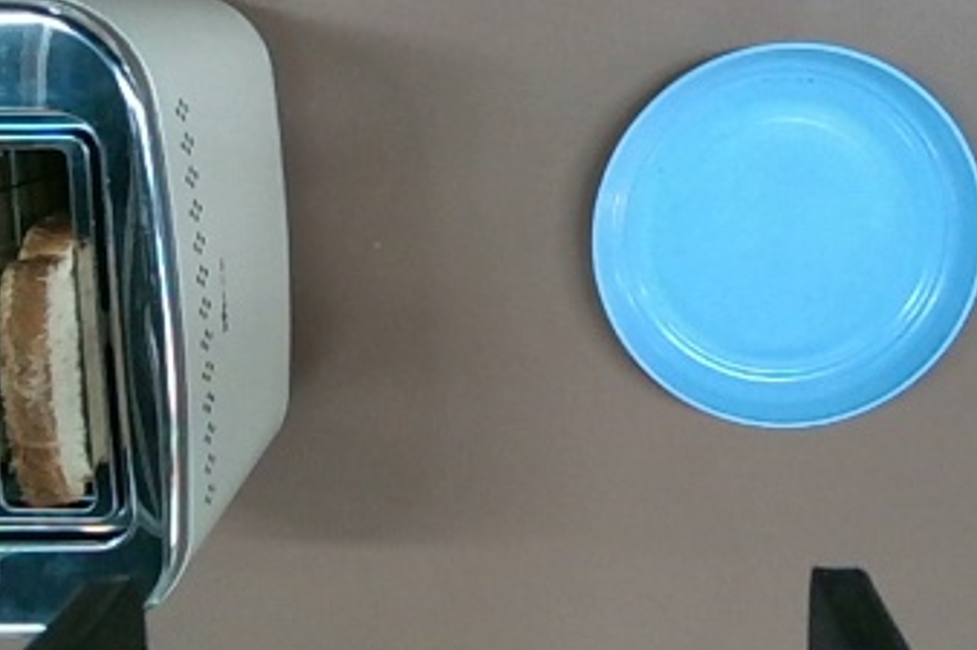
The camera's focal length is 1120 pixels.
Sorting detections by x ascending, would the toaster come before or after an object sitting exactly at the image centre? Answer: before
Would the toaster get closer to the centre if the camera's view shifted left? Answer: yes
Would pulling the blue plate at 793,215 to the left bring it closer to the centre of the photo? Answer: yes
